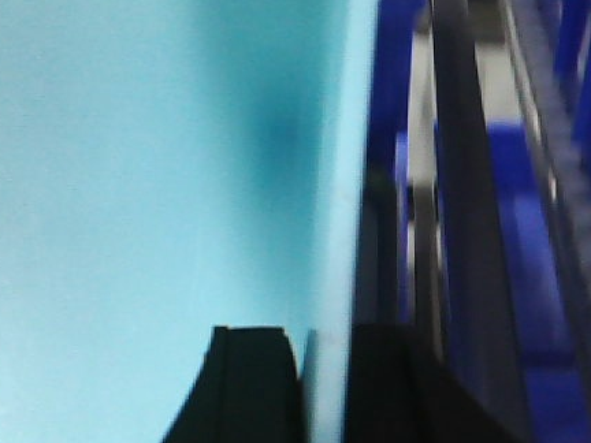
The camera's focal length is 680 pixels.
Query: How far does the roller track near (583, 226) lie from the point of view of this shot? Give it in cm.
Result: 52.3 cm
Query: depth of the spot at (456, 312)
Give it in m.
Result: 0.427 m
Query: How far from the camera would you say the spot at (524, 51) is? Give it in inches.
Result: 27.6 in
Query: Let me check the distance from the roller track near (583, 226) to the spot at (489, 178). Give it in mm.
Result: 89 mm
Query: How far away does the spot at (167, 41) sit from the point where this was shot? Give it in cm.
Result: 22.0 cm
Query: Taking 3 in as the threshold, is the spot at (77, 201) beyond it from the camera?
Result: yep
